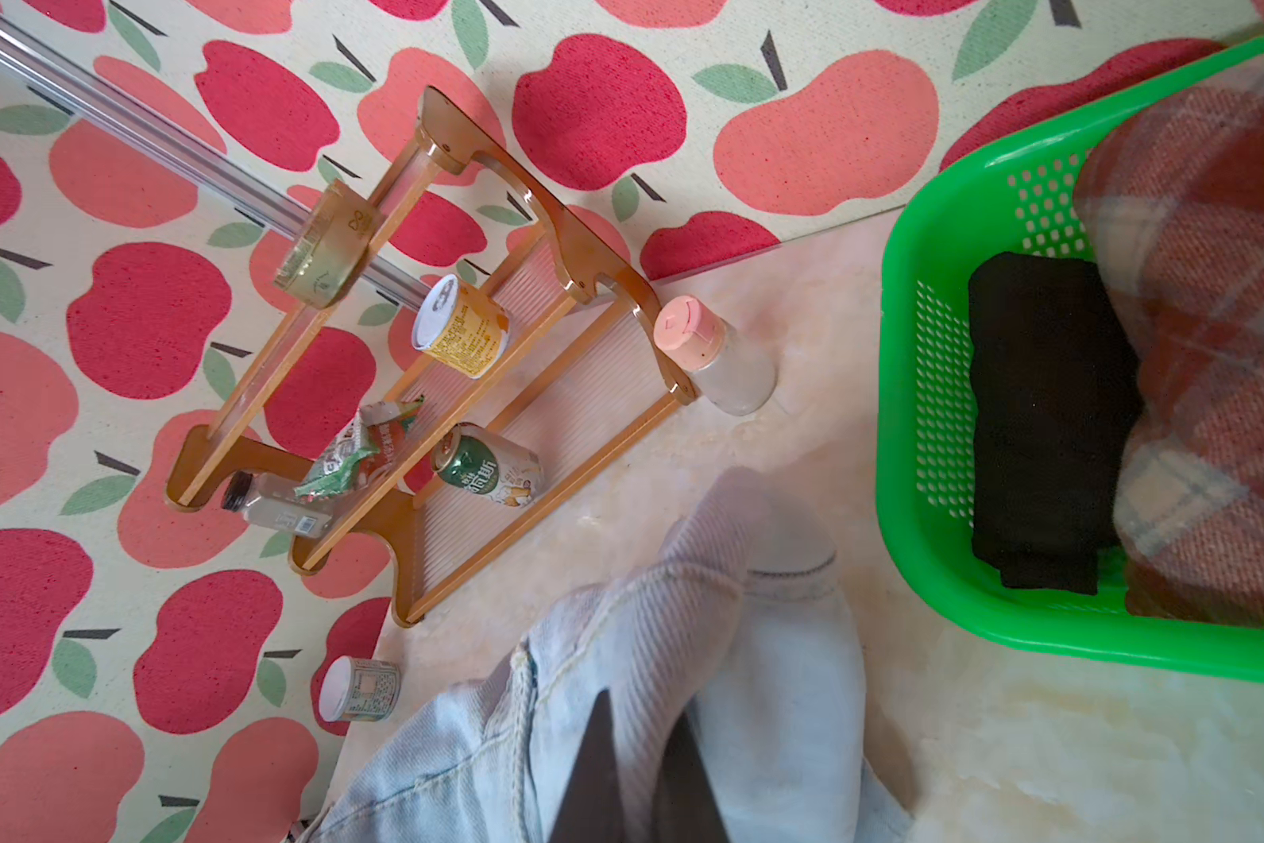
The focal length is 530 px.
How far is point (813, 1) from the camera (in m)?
0.369
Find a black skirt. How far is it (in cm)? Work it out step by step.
Location: (1045, 416)
Opposite edges: (1053, 258), (1057, 590)
Apparent size = √((1057 - 1053)² + (590 - 258)²) = 332 px
Actual size ≈ 17.1 cm
Depth = focal length × actual size / apparent size = 530 × 17.1 / 332 = 27.3 cm
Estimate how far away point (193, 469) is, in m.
0.587
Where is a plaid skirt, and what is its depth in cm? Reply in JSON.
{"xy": [1250, 326], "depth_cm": 21.4}
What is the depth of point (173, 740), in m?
0.668
